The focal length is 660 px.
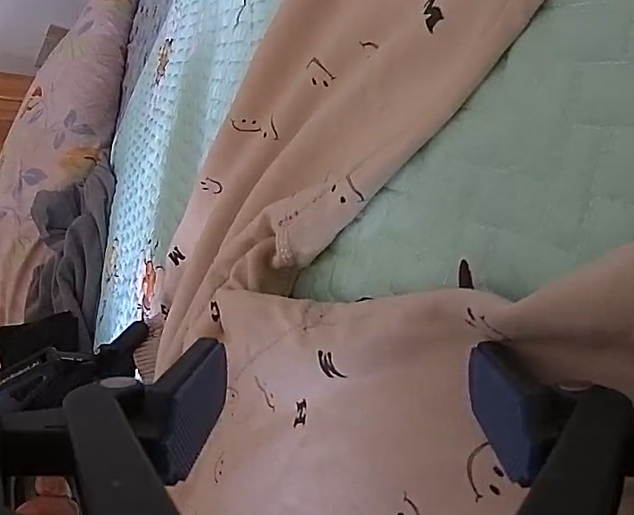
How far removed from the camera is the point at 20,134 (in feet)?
5.058

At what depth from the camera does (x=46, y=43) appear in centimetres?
246.6

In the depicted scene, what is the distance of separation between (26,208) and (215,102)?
1025 mm

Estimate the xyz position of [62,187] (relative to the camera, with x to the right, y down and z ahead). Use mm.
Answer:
(-531, -138, 1314)

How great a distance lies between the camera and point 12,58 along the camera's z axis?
7.758 feet

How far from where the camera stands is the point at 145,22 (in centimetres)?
132.6

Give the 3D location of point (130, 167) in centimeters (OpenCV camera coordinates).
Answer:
(-25.3, -11.8, 87.4)

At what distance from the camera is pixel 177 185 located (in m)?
0.507

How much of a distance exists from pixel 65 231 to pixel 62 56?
71.2 cm

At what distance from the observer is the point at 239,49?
0.420m

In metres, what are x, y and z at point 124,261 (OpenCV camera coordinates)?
(-0.216, 0.007, 0.728)

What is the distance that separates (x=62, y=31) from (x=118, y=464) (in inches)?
111.08

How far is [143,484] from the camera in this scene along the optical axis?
71 mm

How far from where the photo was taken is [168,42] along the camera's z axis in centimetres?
80.4

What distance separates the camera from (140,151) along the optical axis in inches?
31.28

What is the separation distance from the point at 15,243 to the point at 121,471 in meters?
1.337
